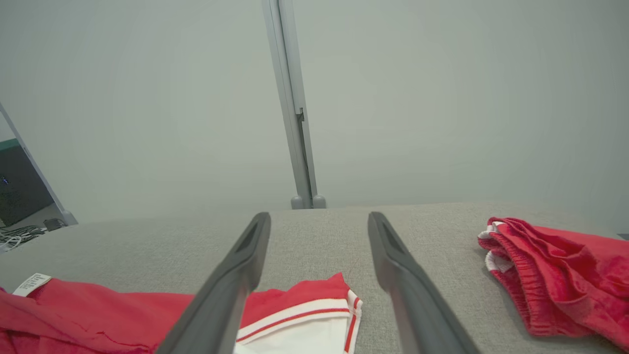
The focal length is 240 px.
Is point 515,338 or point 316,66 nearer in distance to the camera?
point 515,338

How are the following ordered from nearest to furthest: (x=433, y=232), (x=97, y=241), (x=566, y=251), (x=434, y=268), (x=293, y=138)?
(x=566, y=251) < (x=434, y=268) < (x=433, y=232) < (x=97, y=241) < (x=293, y=138)

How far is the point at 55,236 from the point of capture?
0.495 metres

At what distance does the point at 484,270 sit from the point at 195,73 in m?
0.769

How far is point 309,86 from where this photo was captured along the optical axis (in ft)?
2.068

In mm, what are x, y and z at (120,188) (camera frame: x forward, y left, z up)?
(872, 697, 27)

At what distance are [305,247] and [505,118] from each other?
2.022 feet

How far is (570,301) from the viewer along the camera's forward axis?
15.5 centimetres

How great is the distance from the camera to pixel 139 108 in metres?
0.727

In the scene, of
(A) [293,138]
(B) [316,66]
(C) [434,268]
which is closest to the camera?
(C) [434,268]

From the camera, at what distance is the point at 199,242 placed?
0.370 m

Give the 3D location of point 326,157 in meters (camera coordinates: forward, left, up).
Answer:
(0.710, -0.041, 0.112)

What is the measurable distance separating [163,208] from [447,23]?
1016mm

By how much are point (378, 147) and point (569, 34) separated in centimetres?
47.6

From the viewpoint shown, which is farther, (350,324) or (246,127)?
(246,127)

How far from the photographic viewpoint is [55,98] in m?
0.748

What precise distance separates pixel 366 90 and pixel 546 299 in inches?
22.02

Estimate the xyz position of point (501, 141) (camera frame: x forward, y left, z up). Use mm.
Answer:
(611, -490, 139)

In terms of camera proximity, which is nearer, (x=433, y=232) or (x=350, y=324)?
(x=350, y=324)

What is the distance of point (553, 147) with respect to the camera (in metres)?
0.595

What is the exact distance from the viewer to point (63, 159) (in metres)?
0.850

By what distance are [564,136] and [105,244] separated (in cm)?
103.2

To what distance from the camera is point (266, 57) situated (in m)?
0.620
